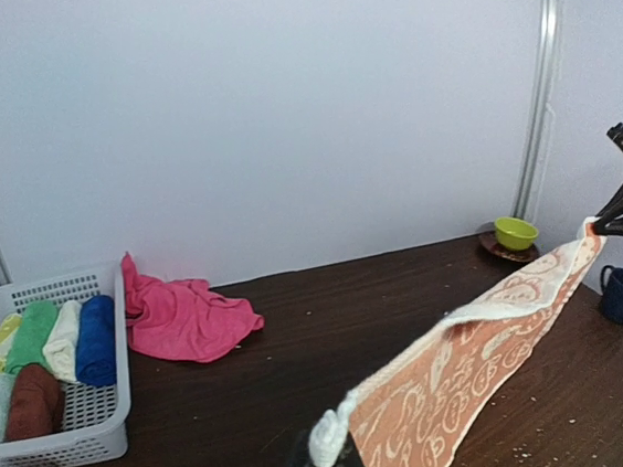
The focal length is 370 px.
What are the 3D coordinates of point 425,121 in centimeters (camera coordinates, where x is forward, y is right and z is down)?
(71.2, 23.1, -22.9)

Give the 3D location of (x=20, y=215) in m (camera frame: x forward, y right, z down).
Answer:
(0.497, -0.491, -0.037)

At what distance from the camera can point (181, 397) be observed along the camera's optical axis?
0.446 meters

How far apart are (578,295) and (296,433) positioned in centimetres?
64.9

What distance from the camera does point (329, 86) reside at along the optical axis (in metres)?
0.615

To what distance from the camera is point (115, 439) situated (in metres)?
0.324

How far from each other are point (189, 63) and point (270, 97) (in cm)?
14.5

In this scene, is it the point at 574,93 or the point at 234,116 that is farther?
the point at 574,93

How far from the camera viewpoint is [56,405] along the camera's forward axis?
1.231 ft

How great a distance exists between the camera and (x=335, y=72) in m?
0.607

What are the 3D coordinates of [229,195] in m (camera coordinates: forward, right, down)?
(0.632, -0.142, -0.066)

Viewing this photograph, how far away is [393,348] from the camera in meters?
0.540

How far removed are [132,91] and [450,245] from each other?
0.742 metres

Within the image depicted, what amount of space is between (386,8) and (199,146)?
16.29 inches

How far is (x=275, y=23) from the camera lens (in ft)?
1.762

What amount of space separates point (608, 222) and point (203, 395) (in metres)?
0.563

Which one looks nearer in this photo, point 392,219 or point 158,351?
point 158,351

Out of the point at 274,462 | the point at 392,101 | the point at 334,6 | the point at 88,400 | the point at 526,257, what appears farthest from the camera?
the point at 526,257

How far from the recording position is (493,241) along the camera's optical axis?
835 mm

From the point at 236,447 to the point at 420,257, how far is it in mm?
564

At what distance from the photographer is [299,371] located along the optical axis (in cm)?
49.7

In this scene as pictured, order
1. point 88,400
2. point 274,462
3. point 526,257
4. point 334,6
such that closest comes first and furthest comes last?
point 274,462, point 88,400, point 334,6, point 526,257

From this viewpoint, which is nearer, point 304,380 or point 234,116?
point 304,380
